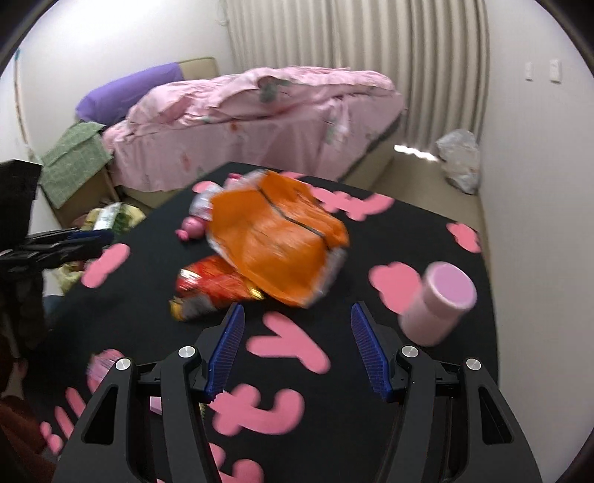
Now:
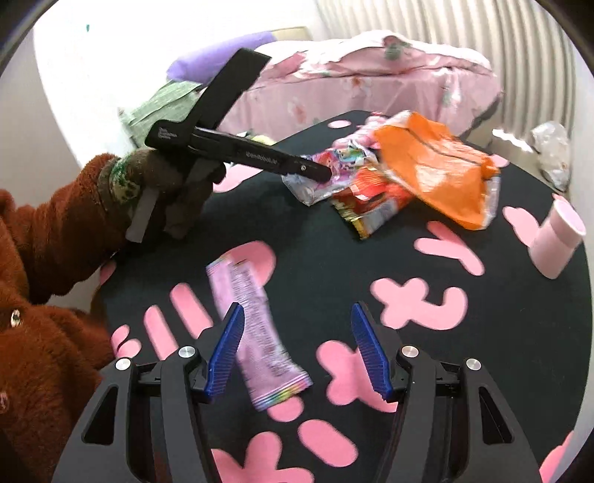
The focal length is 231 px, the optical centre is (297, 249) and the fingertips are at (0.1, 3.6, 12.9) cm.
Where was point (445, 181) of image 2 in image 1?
[274, 255]
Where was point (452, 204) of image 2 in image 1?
[276, 280]
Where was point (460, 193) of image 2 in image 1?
[289, 268]
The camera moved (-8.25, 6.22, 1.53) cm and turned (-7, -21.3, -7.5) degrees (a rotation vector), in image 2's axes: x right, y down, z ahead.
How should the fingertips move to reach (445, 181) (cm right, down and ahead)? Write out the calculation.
In image 1: (274, 255)
Lens distortion: too large to triangulate
Depth: about 17.5 cm
Right of the camera: about 13.7 cm
Down from the camera: about -6.3 cm
Offset = (right, down, depth) - fingertips = (13.7, -6.3, 17.5) - (0.1, 3.6, 12.9) = (13.6, -9.9, 4.6) cm
Between the fingers? no
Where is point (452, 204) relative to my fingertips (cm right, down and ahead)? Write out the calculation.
In image 1: (276, 280)
Lens distortion: too large to triangulate
Depth: about 17.3 cm
Right of the camera: about 14.2 cm
Down from the camera: about -4.2 cm
Offset = (right, down, depth) - fingertips = (14.2, -4.2, 17.3) - (0.1, 3.6, 12.9) = (14.1, -7.8, 4.4) cm
Between the fingers? no
